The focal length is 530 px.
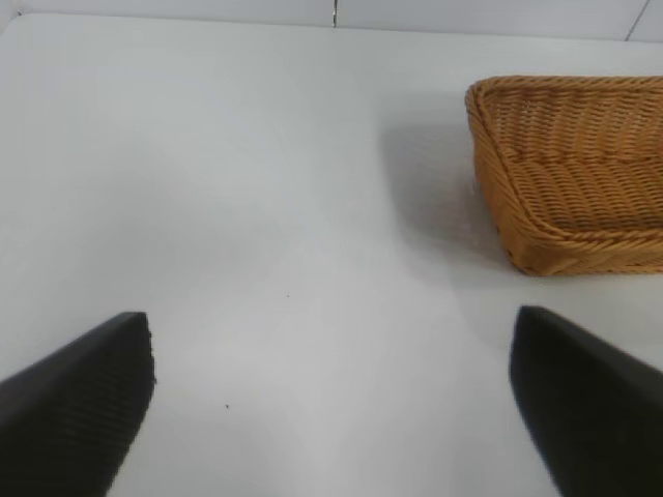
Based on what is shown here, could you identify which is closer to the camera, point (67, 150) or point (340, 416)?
point (340, 416)

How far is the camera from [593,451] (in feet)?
0.303

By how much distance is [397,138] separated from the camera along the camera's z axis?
55.4 centimetres

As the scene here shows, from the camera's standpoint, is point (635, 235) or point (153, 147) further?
point (153, 147)

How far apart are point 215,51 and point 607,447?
2.044 ft

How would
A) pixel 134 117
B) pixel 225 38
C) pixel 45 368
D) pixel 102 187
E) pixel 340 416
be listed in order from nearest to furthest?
pixel 45 368, pixel 340 416, pixel 102 187, pixel 134 117, pixel 225 38

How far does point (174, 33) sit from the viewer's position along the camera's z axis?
64.3 cm

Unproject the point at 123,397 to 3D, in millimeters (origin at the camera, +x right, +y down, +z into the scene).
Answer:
(-43, 33, 109)

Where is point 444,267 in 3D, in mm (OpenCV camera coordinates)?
(90, 28, 454)

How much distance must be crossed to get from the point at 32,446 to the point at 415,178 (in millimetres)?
465

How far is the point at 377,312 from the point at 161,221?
0.203 metres

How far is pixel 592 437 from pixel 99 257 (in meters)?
0.417

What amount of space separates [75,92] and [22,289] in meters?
0.244

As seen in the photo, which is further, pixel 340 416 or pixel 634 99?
pixel 634 99

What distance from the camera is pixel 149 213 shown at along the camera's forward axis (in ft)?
1.536

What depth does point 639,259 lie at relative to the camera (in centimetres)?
41.4

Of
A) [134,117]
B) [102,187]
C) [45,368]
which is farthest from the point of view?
[134,117]

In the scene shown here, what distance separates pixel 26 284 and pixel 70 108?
214 millimetres

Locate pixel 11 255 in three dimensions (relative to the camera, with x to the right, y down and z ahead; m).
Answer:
(-0.261, 0.016, 0.432)

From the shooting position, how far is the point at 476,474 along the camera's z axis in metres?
0.347

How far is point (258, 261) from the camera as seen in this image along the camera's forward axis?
44.5cm

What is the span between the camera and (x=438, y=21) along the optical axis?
67.7 centimetres

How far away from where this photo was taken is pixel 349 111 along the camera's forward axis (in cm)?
57.6
